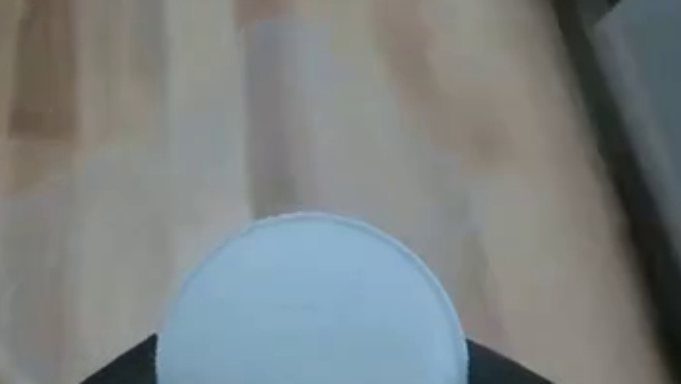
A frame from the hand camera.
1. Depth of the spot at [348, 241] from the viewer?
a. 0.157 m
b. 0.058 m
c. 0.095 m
c. 0.095 m
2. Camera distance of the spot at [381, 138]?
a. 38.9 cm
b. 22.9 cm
a. 38.9 cm
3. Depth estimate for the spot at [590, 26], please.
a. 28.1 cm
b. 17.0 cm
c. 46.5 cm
c. 46.5 cm
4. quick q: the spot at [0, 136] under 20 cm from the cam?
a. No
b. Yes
a. No
